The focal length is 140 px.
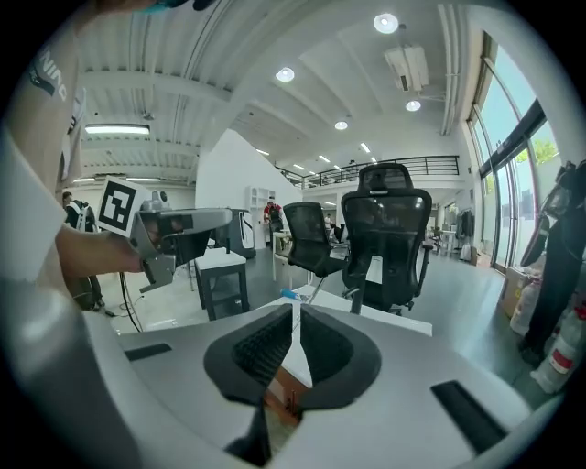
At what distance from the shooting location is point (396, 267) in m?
0.71

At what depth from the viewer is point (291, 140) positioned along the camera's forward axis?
617.4cm

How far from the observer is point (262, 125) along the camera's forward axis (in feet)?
16.27

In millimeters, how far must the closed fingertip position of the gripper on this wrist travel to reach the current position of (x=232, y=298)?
1335

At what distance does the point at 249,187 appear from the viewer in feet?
12.53

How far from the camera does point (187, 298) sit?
158.5 cm

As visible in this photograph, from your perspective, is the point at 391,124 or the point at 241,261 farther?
the point at 391,124

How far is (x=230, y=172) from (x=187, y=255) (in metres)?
3.81

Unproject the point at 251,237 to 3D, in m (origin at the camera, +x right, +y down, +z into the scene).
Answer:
(-0.976, 0.030, 2.932)

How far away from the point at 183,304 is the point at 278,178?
444.4cm

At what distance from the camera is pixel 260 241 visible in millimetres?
4095

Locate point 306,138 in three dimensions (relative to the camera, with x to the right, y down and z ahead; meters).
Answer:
(0.495, -4.802, 5.992)

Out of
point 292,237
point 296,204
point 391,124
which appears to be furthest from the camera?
point 391,124

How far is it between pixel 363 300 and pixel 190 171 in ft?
17.91

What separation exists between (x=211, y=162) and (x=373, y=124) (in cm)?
582.0

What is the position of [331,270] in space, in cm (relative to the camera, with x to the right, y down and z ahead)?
(30.4, 29.3, 114.4)

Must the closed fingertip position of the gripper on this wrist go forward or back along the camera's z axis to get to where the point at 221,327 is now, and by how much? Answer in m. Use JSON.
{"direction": "back", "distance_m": 0.043}

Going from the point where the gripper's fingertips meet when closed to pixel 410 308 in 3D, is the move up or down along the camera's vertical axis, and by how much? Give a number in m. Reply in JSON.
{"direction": "down", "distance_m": 0.456}

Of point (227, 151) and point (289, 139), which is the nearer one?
point (227, 151)

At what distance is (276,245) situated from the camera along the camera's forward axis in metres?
1.77

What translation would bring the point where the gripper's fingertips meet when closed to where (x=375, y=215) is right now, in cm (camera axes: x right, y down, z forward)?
(46.9, -17.3, 63.0)

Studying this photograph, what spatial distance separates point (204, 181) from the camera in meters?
2.65

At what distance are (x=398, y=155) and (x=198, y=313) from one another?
22.740 feet

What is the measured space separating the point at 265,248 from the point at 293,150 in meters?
5.47

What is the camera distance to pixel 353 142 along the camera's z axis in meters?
4.94

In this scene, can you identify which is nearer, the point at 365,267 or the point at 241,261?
the point at 365,267

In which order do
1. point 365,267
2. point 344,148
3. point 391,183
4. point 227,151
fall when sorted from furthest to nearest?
point 344,148 > point 227,151 > point 365,267 > point 391,183
